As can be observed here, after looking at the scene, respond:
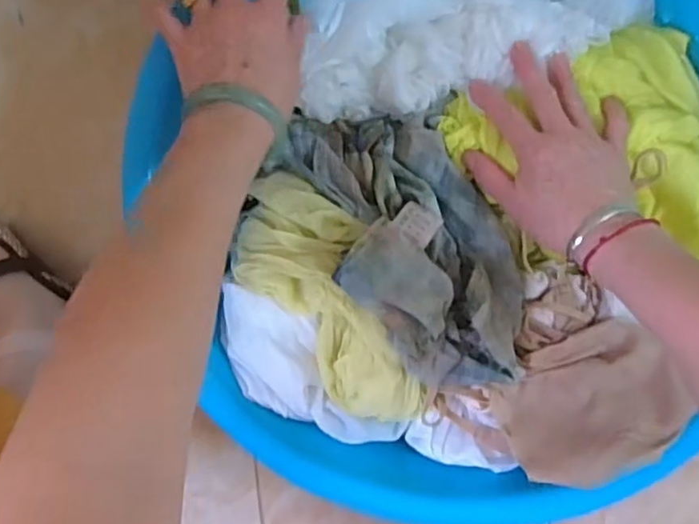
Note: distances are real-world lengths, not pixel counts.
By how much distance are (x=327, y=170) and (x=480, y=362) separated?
0.191 m

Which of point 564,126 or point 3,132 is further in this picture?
point 3,132

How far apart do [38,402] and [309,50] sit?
351mm

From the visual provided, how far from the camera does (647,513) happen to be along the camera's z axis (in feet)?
2.172

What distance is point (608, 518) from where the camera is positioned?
66.5 cm

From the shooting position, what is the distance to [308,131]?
51.1 cm

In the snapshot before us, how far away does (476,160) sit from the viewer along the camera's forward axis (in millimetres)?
486

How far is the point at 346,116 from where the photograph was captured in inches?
20.40

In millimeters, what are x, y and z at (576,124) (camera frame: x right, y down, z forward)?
(167, -101, 473)

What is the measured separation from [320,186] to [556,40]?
21.6 centimetres

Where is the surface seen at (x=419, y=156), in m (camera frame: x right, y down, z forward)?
(0.054, -0.082, 0.497)

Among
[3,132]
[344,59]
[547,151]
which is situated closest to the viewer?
[547,151]

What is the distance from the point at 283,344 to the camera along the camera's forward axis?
0.492 m

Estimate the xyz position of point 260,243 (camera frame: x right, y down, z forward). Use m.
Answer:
(-0.069, -0.014, 0.493)

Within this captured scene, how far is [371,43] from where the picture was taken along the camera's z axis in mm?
498

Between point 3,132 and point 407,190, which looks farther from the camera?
point 3,132

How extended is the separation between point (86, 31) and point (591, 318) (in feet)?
1.768

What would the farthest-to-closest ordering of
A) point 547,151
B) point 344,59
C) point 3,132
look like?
point 3,132 > point 344,59 > point 547,151

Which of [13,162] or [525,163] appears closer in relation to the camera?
[525,163]

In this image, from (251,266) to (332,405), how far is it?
0.130m

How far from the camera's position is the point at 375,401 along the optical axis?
48.9 centimetres

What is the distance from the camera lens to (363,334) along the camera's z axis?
1.572 ft

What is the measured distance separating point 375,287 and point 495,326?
0.092m
